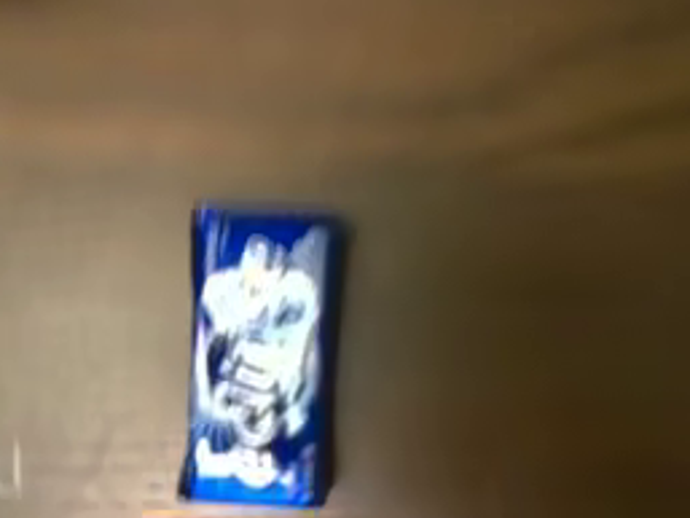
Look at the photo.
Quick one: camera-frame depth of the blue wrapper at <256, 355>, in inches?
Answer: Around 8.7 inches.
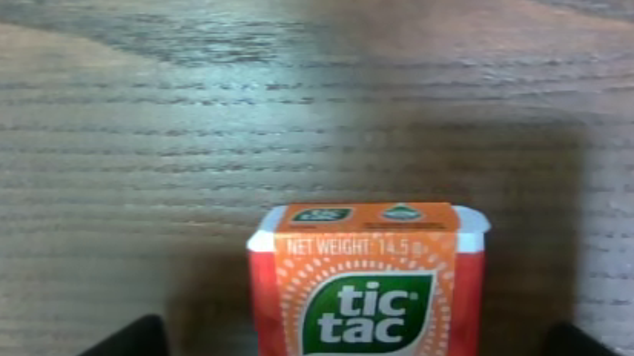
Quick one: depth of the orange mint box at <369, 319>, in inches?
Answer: Around 3.1 inches.
